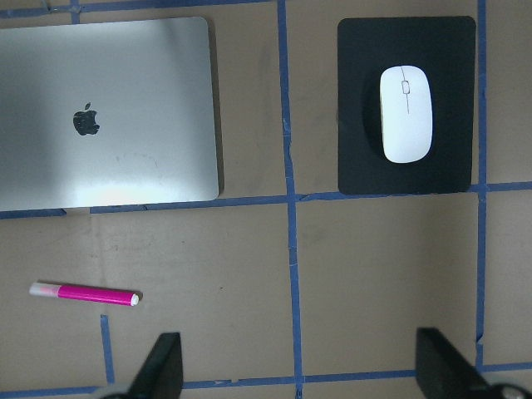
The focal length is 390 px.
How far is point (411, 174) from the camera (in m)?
0.475
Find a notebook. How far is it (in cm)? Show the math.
Position in the image: (108, 114)
Endpoints: (100, 24), (109, 205)
Apparent size = √((109 − 100)² + (205 − 24)²) = 181 px
True size ≈ 21.2 cm
Depth = focal length × true size / apparent size = 390 × 21.2 / 181 = 45.7 cm
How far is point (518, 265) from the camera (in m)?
0.490
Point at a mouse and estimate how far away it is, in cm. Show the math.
Position in the image: (405, 91)
Endpoints: (404, 65), (409, 162)
Apparent size = √((409 − 404)² + (162 − 65)²) = 97 px
True size ≈ 11.2 cm
Depth = focal length × true size / apparent size = 390 × 11.2 / 97 = 45.0 cm
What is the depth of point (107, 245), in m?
0.485
